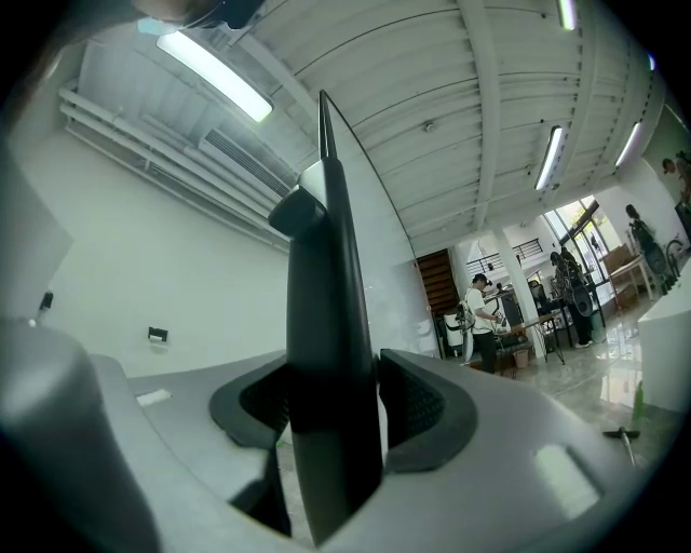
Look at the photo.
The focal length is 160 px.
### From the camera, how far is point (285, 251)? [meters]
2.47 meters

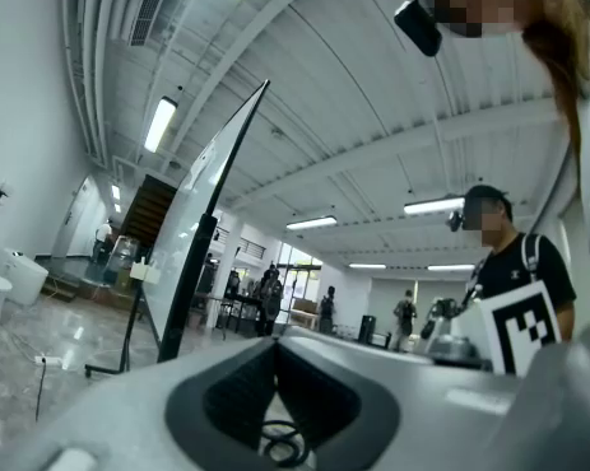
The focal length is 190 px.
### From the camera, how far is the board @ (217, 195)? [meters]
0.42 meters

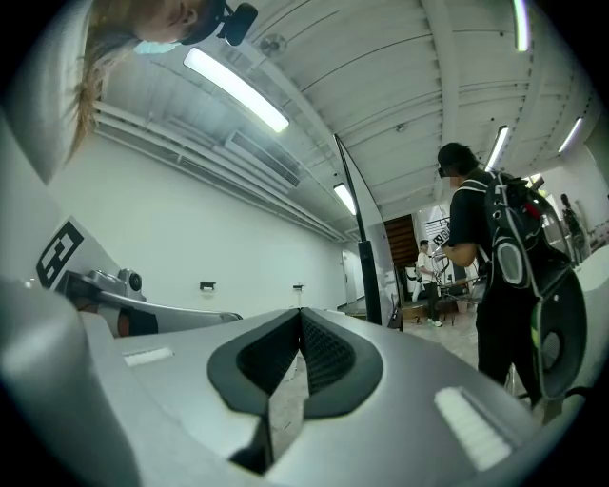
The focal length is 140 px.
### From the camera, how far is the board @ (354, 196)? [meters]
0.47 meters

